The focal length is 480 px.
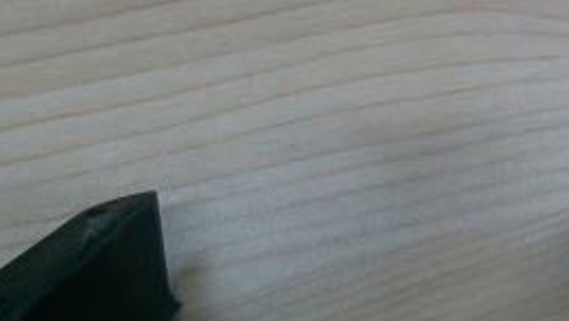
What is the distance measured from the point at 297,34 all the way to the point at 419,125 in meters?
0.04

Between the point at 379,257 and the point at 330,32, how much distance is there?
6.2 cm

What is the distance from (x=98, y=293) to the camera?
70 millimetres

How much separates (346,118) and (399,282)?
0.04 m

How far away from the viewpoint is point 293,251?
0.328 ft

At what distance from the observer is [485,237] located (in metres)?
0.10

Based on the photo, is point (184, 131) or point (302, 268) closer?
point (302, 268)

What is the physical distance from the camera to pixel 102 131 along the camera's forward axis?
121 millimetres

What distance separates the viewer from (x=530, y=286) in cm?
8.9

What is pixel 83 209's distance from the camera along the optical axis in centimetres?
11.1

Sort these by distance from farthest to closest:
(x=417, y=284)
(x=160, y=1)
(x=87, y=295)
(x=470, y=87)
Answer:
(x=160, y=1)
(x=470, y=87)
(x=417, y=284)
(x=87, y=295)

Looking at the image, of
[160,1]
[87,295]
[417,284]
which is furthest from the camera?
[160,1]

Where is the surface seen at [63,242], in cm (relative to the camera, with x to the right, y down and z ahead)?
(-3.0, 1.2, 7.2)

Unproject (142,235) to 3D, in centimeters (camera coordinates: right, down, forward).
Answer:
(-2.2, 1.2, 8.0)

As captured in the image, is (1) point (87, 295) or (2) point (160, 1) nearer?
(1) point (87, 295)

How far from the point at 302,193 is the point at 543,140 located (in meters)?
0.06

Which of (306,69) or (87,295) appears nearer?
(87,295)

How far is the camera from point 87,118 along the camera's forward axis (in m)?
0.12

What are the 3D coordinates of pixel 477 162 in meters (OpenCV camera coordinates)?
(0.043, 0.000, 0.104)

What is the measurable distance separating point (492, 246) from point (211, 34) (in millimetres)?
88

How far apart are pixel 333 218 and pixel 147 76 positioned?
60mm

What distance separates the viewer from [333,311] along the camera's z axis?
93 millimetres

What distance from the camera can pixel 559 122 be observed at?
10.6cm
